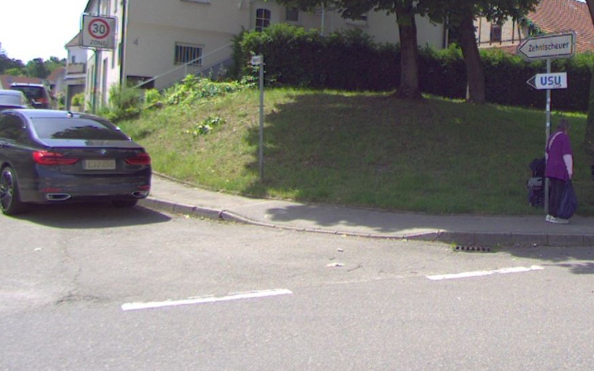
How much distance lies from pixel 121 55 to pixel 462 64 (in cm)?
1090

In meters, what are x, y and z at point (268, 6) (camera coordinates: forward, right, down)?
(24.18, -1.01, -6.13)

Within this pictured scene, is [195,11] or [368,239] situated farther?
[195,11]

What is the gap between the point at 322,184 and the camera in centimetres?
1217

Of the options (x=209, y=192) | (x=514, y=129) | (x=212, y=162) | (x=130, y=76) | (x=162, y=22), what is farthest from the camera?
(x=162, y=22)

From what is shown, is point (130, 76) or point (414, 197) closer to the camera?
point (414, 197)

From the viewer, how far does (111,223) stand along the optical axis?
10132mm

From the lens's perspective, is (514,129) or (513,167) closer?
(513,167)

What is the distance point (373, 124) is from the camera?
51.8ft

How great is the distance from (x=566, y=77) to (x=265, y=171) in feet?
49.2

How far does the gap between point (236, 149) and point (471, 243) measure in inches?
276

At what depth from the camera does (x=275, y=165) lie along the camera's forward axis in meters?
13.5

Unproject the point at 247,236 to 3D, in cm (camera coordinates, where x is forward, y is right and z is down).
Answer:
(932, -62, 63)

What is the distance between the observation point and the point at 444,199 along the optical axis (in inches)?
439

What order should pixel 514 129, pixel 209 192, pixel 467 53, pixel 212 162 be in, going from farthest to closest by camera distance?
pixel 467 53 → pixel 514 129 → pixel 212 162 → pixel 209 192

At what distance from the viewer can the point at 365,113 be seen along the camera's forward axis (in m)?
16.6

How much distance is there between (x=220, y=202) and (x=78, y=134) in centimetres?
227

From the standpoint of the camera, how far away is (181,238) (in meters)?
9.02

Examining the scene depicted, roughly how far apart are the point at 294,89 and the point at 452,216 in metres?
9.91

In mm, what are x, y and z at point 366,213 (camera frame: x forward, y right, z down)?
(10698, 1104, 425)

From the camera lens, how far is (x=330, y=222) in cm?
1015

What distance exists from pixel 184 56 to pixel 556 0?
40850 mm

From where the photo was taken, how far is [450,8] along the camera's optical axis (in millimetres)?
17699
